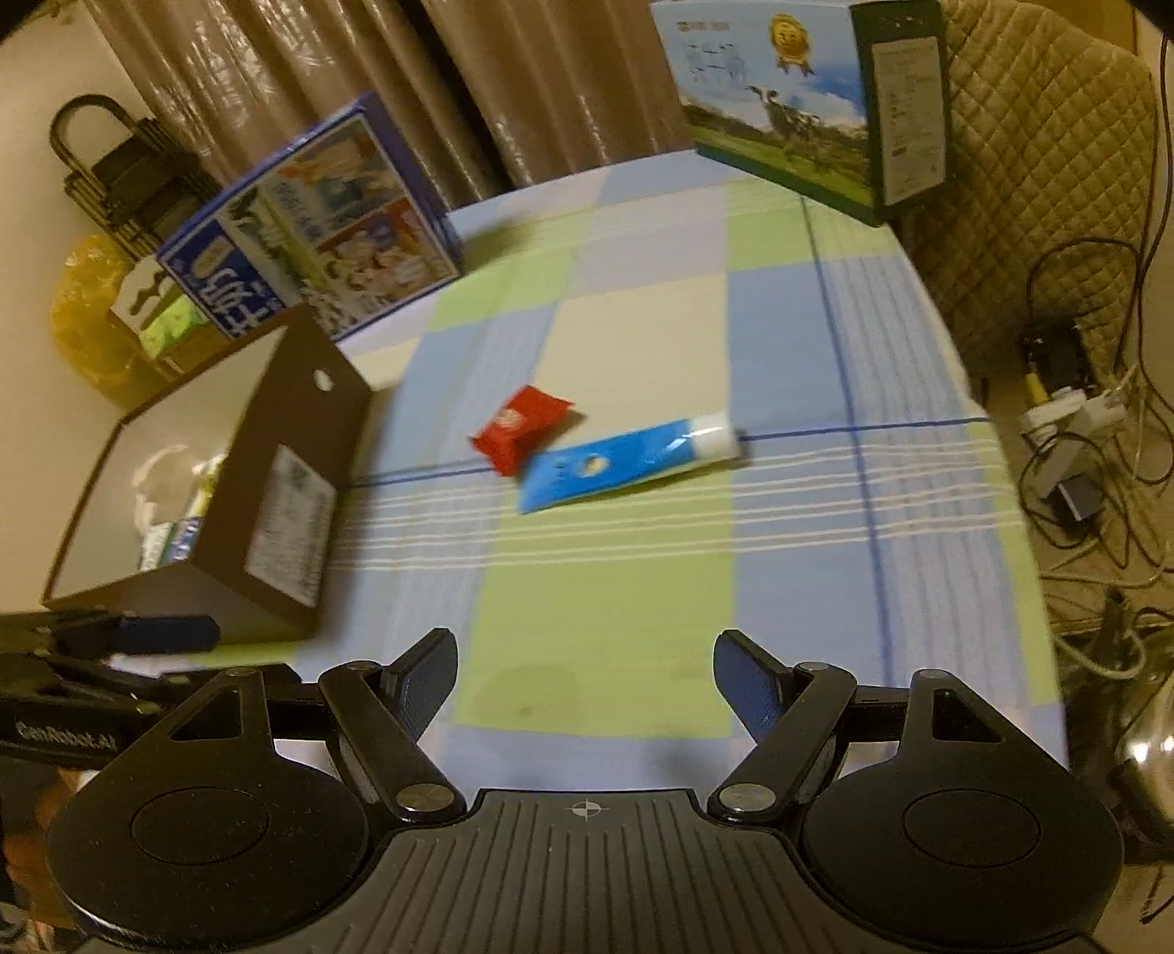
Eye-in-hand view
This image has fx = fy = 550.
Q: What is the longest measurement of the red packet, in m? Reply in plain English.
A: Around 0.062 m long.
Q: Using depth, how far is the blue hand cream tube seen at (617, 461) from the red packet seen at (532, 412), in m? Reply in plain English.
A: About 0.072 m.
